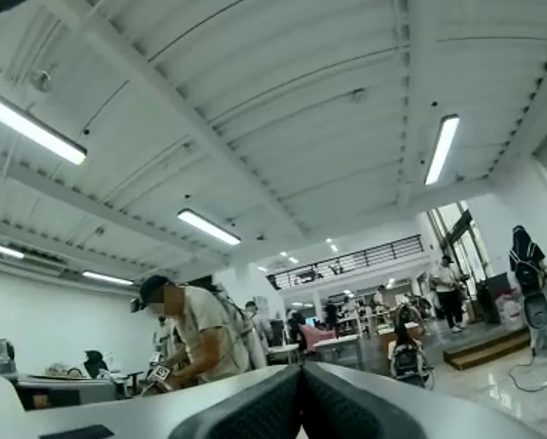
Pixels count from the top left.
Question: The spot at column 216, row 102 closer than the spot at column 199, row 165?
Answer: yes

Question: Find the distance between the spot at column 199, row 165 and the spot at column 216, row 102. In m, please. Number only.
Answer: 0.78

Question: Which lies at the greater depth: the spot at column 452, row 192 or the spot at column 200, row 305?
Answer: spot at column 452, row 192

Question: Camera-to-spot at column 434, row 170 range (m)? Number only.
Answer: 2.23

Question: Depth of the spot at column 397, row 72 from the viewer (m)? Number only.
Answer: 1.53

Question: So how far away from us is the spot at column 182, row 303 in this picture (m)? Number only.
Answer: 1.23

